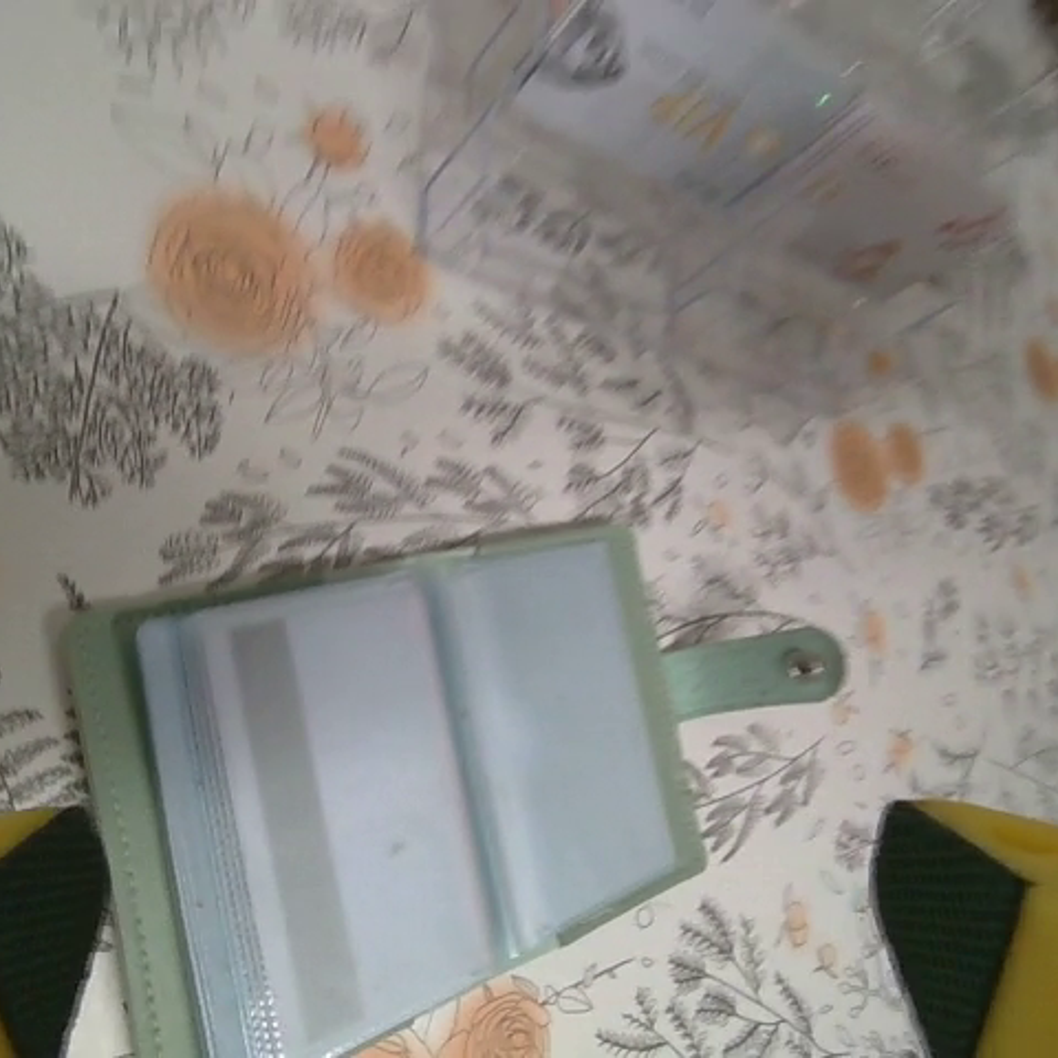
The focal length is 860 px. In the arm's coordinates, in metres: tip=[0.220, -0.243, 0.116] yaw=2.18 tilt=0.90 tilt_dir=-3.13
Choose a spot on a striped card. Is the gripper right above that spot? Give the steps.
Striped card: at (296, 814)
Going straight down, the gripper lands at: (200, 805)
Gap right in the picture ≈ 0.020 m
Gap up in the picture ≈ -0.003 m
Picture right, in the arm's axes = (cos(yaw), sin(yaw)) = (cos(2.18), sin(2.18)) = (-0.572, 0.820)
Picture up, in the arm's axes = (-sin(yaw), cos(yaw)) = (-0.820, -0.572)
Move = gap right × picture right + gap up × picture up = 0.020 × (-0.572, 0.820) + (-0.003) × (-0.820, -0.572) = (-0.009, 0.018) m
Target = tip + move = (0.220, -0.243) + (-0.009, 0.018) = (0.211, -0.225) m
Distance to move = √((-0.009)² + 0.018²) = 0.02012 m
Lined up (within 0.02 m)? 0.02012 ≥ 0.02, so no
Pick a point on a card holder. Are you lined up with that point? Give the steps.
Card holder: at (397, 805)
Going straight down, the gripper lands at: (200, 805)
Gap right in the picture ≈ 0.044 m
Gap up in the picture ≈ -0.001 m
Picture right, in the arm's axes = (cos(yaw), sin(yaw)) = (cos(2.18), sin(2.18)) = (-0.572, 0.820)
Picture up, in the arm's axes = (-sin(yaw), cos(yaw)) = (-0.820, -0.572)
Move = gap right × picture right + gap up × picture up = 0.044 × (-0.572, 0.820) + (-0.001) × (-0.820, -0.572) = (-0.024, 0.037) m
Target = tip + move = (0.220, -0.243) + (-0.024, 0.037) = (0.196, -0.206) m
Distance to move = √((-0.024)² + 0.037²) = 0.044 m
Lined up (within 0.02 m)? 0.044 ≥ 0.02, so no
